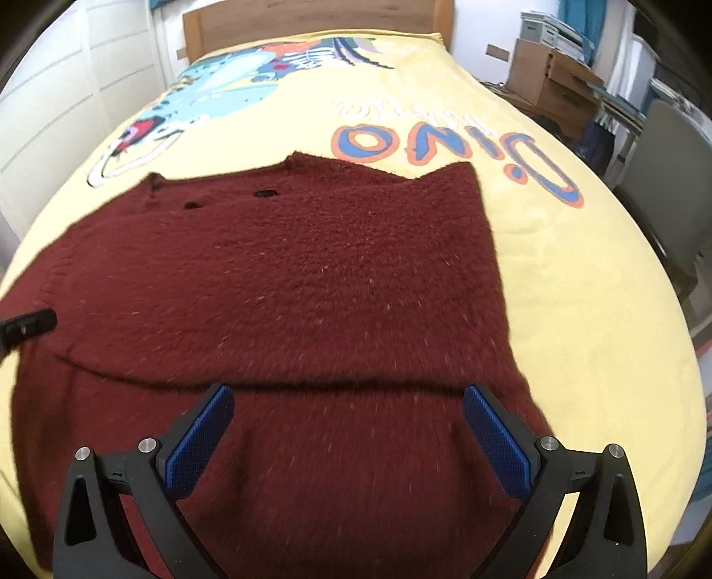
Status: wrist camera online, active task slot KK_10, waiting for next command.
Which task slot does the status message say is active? KK_10
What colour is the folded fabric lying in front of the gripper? The folded fabric is dark red.
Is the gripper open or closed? It's open
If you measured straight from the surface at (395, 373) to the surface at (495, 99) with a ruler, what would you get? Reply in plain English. The surface at (395, 373) and the surface at (495, 99) are 0.864m apart.
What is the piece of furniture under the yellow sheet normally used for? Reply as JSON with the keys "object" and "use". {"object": "bed", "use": "sleeping or resting on"}
